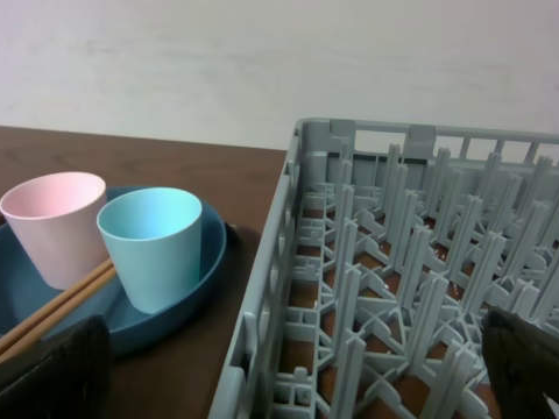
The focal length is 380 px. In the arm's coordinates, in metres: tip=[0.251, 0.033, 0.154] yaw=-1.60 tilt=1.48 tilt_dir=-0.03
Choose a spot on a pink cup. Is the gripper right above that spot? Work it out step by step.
Pink cup: pixel (63, 222)
Spot straight below the gripper: below the image
Gap right in the image ≈ -0.170 m
Gap up in the image ≈ 0.173 m
Image right, in the arm's axes = (cos(yaw), sin(yaw)) = (cos(-1.60), sin(-1.60)) = (-0.029, -1.000)
Image up, in the arm's axes = (-sin(yaw), cos(yaw)) = (1.000, -0.029)
Move = gap right · image right + gap up · image up = -0.170 · (-0.029, -1.000) + 0.173 · (1.000, -0.029) = (0.178, 0.165) m
Target = tip + move = (0.251, 0.033) + (0.178, 0.165) = (0.429, 0.198) m
Length of the move = √(0.178² + 0.165²) = 0.243 m
Lined up (within 0.02 m)? 0.243 ≥ 0.02, so no
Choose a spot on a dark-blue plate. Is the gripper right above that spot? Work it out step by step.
Dark-blue plate: pixel (1, 290)
Spot straight below the gripper: below the image
Gap right in the image ≈ -0.233 m
Gap up in the image ≈ 0.163 m
Image right, in the arm's axes = (cos(yaw), sin(yaw)) = (cos(-1.60), sin(-1.60)) = (-0.029, -1.000)
Image up, in the arm's axes = (-sin(yaw), cos(yaw)) = (1.000, -0.029)
Move = gap right · image right + gap up · image up = -0.233 · (-0.029, -1.000) + 0.163 · (1.000, -0.029) = (0.170, 0.228) m
Target = tip + move = (0.251, 0.033) + (0.170, 0.228) = (0.421, 0.261) m
Length of the move = √(0.170² + 0.228²) = 0.284 m
Lined up (within 0.02 m)? 0.284 ≥ 0.02, so no
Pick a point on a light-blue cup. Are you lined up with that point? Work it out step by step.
Light-blue cup: pixel (150, 219)
Spot straight below the gripper: below the image
Gap right in the image ≈ -0.116 m
Gap up in the image ≈ 0.203 m
Image right, in the arm's axes = (cos(yaw), sin(yaw)) = (cos(-1.60), sin(-1.60)) = (-0.029, -1.000)
Image up, in the arm's axes = (-sin(yaw), cos(yaw)) = (1.000, -0.029)
Move = gap right · image right + gap up · image up = -0.116 · (-0.029, -1.000) + 0.203 · (1.000, -0.029) = (0.206, 0.110) m
Target = tip + move = (0.251, 0.033) + (0.206, 0.110) = (0.457, 0.143) m
Length of the move = √(0.206² + 0.110²) = 0.234 m
Lined up (within 0.02 m)? 0.234 ≥ 0.02, so no
